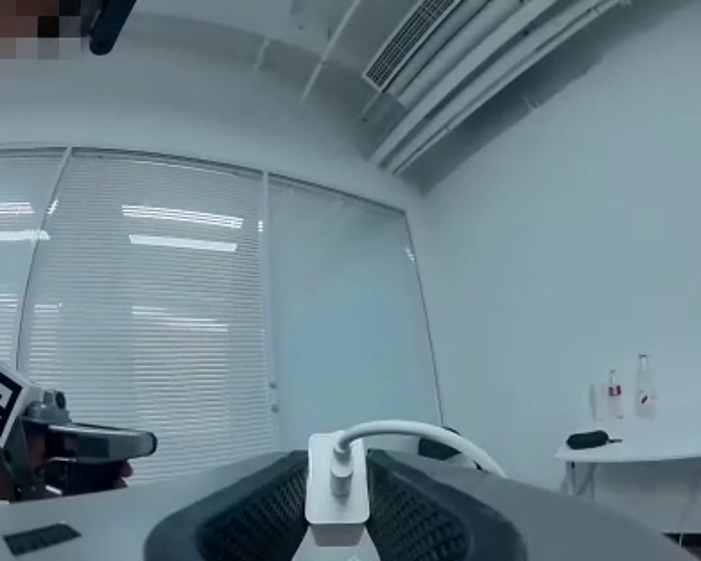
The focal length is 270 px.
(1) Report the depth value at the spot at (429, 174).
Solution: 2.37 m
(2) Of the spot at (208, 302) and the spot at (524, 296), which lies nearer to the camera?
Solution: the spot at (208, 302)
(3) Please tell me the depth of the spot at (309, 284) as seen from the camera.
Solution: 1.48 m
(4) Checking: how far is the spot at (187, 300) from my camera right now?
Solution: 1.11 m
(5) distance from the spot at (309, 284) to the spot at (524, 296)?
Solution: 1.32 m
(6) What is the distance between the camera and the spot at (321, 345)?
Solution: 1.38 m
